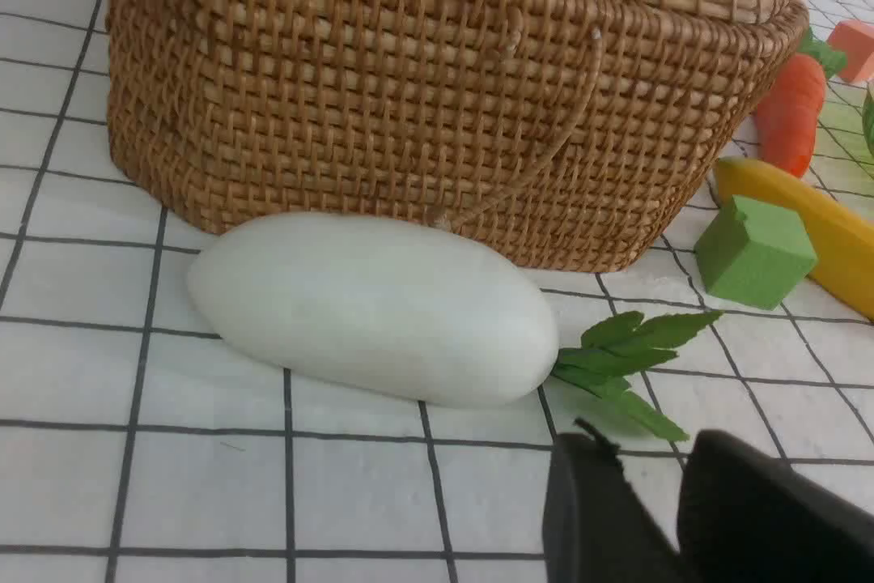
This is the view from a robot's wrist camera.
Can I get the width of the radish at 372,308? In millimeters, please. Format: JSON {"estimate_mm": 57}
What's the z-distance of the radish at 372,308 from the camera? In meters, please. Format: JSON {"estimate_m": 0.225}
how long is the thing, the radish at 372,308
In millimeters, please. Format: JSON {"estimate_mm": 126}
